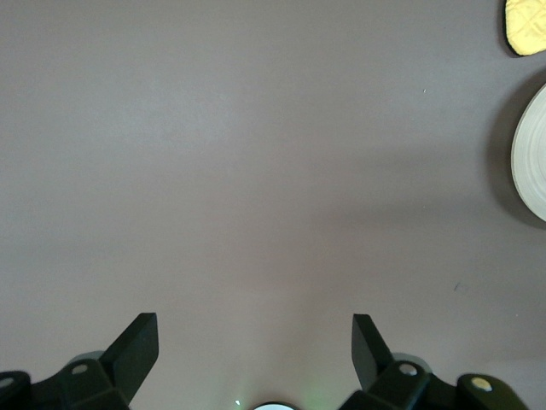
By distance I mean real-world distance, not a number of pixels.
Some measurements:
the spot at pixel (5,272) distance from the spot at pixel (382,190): 30.3 inches
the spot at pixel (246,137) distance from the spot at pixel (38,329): 23.6 inches
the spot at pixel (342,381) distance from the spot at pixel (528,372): 15.1 inches
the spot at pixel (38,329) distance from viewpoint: 27.4 inches
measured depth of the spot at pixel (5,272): 26.4 inches
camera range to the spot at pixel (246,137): 23.4 inches
